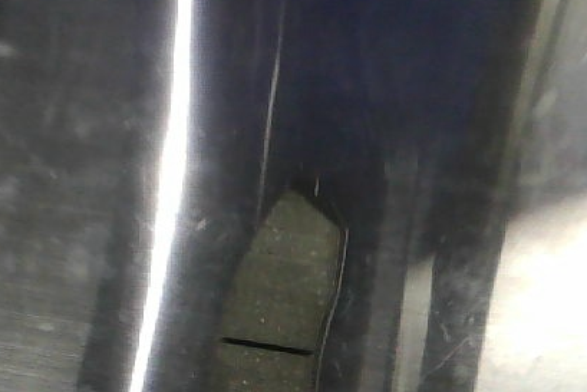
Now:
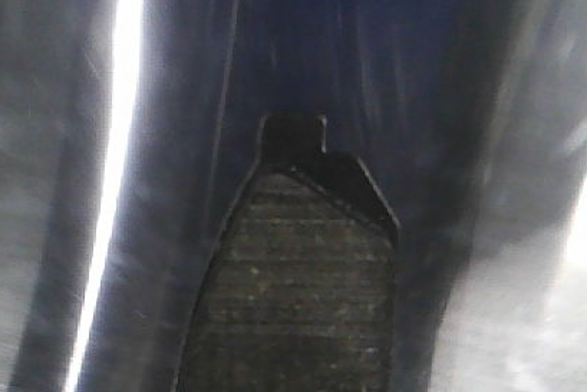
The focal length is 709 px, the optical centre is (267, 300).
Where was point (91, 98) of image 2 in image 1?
[153, 97]
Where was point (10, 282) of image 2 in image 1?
[87, 240]
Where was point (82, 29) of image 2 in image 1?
[148, 47]
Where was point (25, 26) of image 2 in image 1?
[104, 47]
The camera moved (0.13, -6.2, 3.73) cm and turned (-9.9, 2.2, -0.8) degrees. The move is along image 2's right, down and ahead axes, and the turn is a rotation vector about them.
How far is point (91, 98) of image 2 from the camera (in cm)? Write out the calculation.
Same point in image 1: (153, 97)
Lens distortion: small
With the camera's turn undone = (153, 97) rotated by (9.9, -2.2, 0.8) degrees = (120, -48)
Shift in y = -48 − 98 = -146 px
Pixels from centre = -48 − 300 = -348 px
Depth = (focal length × move down − pixels from centre × move ahead) ÷ shift = (709 × (-6.2) − (-348) × 3.73) ÷ (-146) = (-4395.8 − (-1298.04)) ÷ (-146) = -3097.76 ÷ (-146) = 21.2 cm
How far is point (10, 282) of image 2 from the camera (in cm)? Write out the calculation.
Same point in image 1: (87, 240)
Lens distortion: small
With the camera's turn undone = (87, 240) rotated by (9.9, -2.2, 0.8) degrees = (53, 109)
Shift in y = 109 − 282 = -173 px
Pixels from centre = 109 − 300 = -191 px
Depth = (focal length × move down − pixels from centre × move ahead) ÷ shift = (709 × (-6.2) − (-191) × 3.73) ÷ (-173) = (-4395.8 − (-712.43)) ÷ (-173) = -3683.37 ÷ (-173) = 21.3 cm
